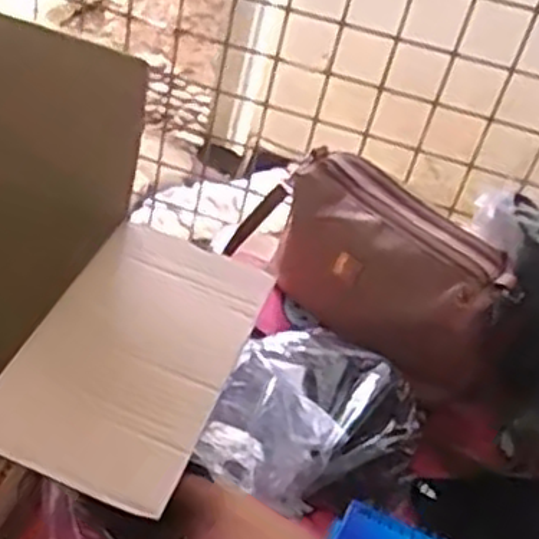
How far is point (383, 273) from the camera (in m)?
0.813
